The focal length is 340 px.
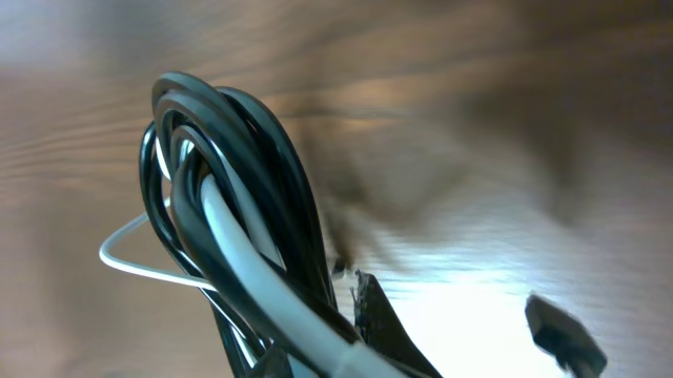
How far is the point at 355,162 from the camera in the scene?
0.613ft

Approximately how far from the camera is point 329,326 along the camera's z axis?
0.216ft

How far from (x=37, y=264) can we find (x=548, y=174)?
1.755 feet

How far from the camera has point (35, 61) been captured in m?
0.358

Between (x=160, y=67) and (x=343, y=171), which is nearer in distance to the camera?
(x=343, y=171)

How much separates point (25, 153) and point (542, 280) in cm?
52.0

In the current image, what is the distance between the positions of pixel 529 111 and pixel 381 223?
0.284 feet

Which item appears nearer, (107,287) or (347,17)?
(347,17)

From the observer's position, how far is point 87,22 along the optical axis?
302mm

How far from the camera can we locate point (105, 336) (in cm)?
34.9

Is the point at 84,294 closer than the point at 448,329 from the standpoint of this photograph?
No

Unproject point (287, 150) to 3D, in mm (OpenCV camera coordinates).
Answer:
(-14, -11, 102)

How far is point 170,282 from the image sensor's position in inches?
11.09

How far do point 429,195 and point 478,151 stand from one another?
0.031 meters

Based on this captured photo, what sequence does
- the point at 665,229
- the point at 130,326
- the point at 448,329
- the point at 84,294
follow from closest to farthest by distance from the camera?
the point at 665,229
the point at 448,329
the point at 130,326
the point at 84,294

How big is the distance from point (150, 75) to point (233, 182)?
229mm

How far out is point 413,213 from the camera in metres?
0.174

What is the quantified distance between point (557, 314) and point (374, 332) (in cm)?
12.5

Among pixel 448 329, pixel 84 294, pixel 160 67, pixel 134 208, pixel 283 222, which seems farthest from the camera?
pixel 84 294

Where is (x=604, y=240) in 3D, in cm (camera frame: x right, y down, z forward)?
(10.9, 2.2, 13.6)

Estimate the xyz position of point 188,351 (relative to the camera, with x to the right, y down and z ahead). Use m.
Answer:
(-0.120, 0.136, 0.281)

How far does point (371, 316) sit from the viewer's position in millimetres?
70

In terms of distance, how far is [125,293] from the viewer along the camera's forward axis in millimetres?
320
